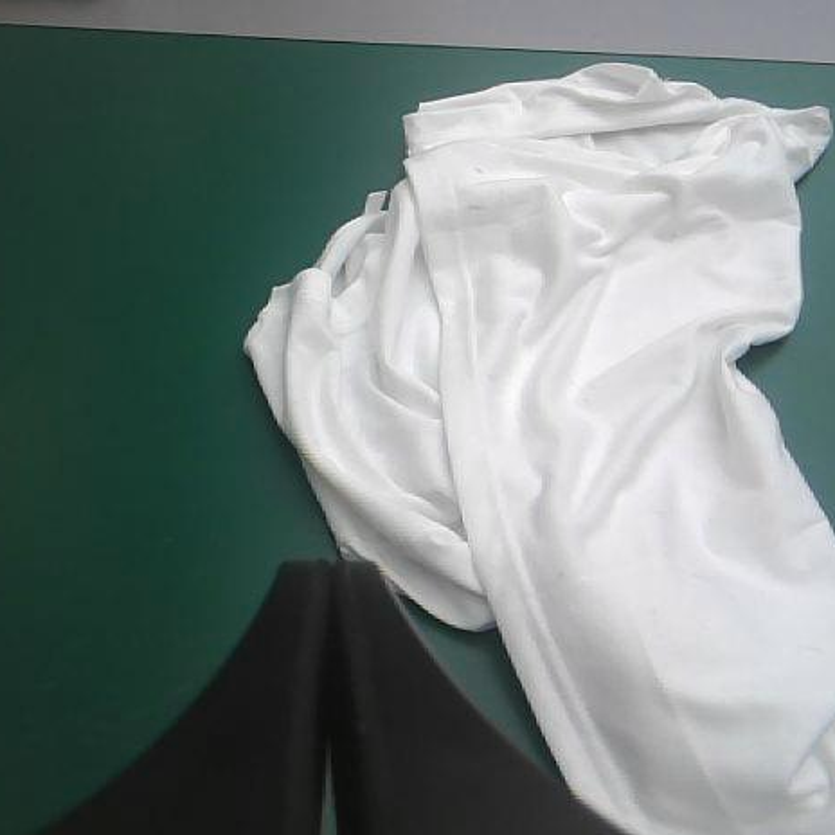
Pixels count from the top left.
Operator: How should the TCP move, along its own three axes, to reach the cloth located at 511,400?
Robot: right by 10.1 cm, then down by 10.2 cm, then forward by 34.6 cm
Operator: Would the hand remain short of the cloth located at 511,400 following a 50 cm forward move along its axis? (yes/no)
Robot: no
